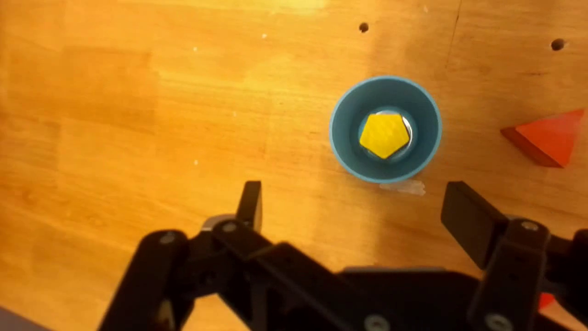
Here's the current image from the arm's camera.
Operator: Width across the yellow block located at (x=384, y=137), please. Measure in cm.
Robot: about 3.8 centimetres
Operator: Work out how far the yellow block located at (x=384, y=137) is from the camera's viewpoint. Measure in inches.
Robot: about 11.5 inches
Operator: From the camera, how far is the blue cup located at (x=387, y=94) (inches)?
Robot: about 10.6 inches
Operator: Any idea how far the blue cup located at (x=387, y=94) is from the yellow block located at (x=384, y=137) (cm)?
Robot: about 3.9 centimetres
